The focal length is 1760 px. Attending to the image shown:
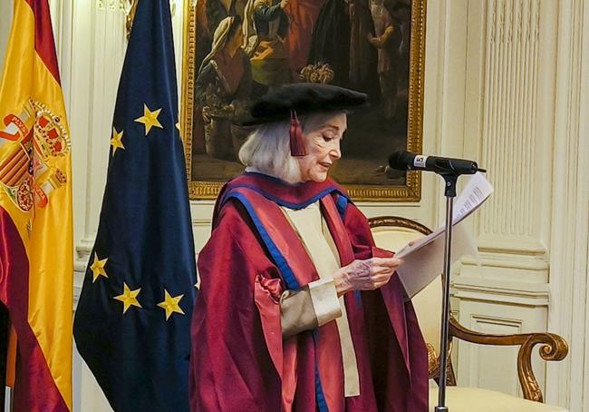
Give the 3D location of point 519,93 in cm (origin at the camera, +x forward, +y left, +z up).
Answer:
(935, -119, 59)

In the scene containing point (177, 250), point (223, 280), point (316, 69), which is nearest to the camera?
point (223, 280)

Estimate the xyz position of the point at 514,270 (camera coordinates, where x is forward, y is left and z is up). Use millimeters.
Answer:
(9335, -1163, -343)

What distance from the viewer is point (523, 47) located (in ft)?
30.6

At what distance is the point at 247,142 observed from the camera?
6047 mm

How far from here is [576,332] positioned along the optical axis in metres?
9.07

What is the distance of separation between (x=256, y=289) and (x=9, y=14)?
251 centimetres

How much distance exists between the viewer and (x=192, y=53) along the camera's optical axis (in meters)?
8.18

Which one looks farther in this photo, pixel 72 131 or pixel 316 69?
pixel 316 69

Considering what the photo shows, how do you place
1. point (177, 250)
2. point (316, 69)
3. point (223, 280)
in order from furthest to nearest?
point (316, 69), point (177, 250), point (223, 280)

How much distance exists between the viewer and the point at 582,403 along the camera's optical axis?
361 inches

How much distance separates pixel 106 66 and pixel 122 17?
234mm

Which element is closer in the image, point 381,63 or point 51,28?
point 51,28

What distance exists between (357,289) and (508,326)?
370 cm

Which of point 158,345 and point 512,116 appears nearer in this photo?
point 158,345

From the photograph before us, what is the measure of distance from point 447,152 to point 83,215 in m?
2.73

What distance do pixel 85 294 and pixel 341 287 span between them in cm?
145

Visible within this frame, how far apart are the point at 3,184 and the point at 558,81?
385 centimetres

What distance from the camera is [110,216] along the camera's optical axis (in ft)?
21.9

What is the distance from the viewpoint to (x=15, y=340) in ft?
21.0

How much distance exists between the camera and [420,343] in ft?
20.8

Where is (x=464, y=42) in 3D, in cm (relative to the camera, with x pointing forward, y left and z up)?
(982, -95, 91)

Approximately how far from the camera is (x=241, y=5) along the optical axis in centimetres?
847
